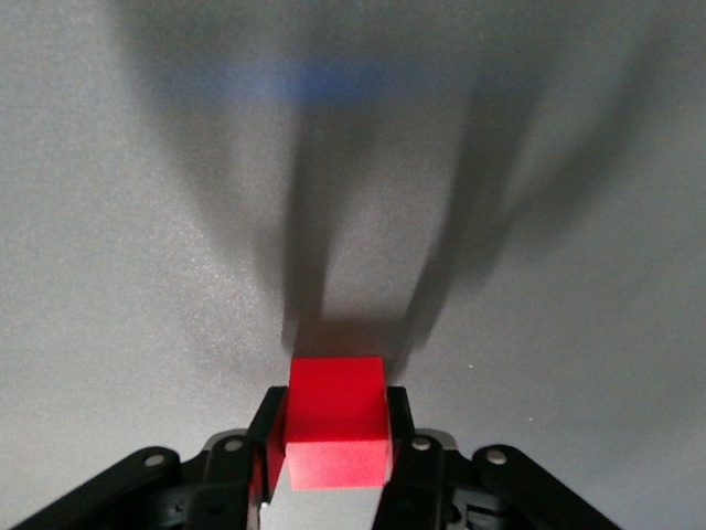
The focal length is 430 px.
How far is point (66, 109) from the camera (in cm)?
10.1
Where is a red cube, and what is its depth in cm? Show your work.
Pixel: (334, 422)
Opposite edges: (336, 358), (338, 488)
Apparent size = √((338 - 336)² + (488 - 358)²) = 130 px
Real size ≈ 4.5 cm
Depth = focal length × real size / apparent size = 430 × 4.5 / 130 = 14.9 cm
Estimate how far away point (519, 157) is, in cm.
11.5
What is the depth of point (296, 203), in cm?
12.1
